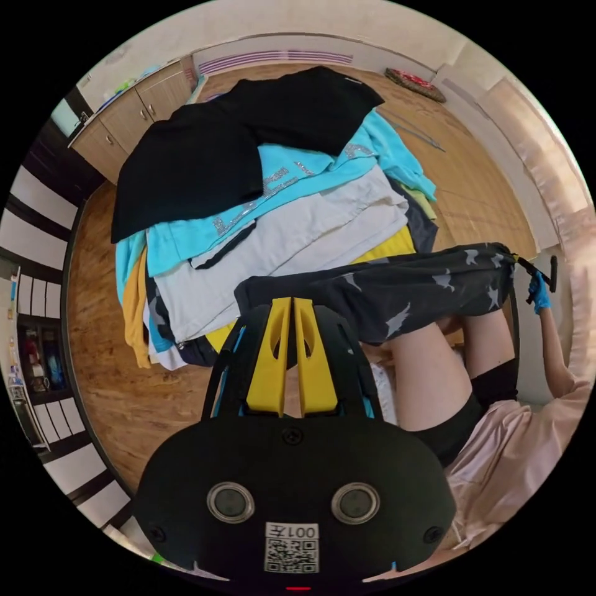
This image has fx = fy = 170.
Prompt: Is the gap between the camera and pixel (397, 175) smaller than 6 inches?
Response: no

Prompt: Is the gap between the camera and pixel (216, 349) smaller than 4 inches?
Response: no

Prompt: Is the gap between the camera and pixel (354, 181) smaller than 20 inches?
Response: yes

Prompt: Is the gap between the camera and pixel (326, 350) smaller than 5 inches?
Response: yes

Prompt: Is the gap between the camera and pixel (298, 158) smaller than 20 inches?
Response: yes

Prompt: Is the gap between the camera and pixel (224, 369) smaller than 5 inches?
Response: yes

